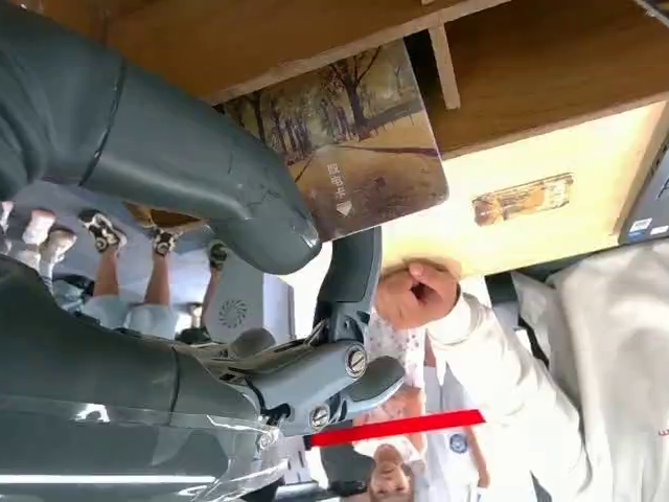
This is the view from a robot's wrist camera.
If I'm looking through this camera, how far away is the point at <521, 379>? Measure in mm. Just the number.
720
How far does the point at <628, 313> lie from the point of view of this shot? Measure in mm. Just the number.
827
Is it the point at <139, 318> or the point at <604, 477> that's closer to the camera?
point at <604, 477>
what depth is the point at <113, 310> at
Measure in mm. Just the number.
1717
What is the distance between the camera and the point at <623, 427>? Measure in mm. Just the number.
786
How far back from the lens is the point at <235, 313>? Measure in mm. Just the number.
1379
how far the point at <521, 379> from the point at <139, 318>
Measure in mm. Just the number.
1380
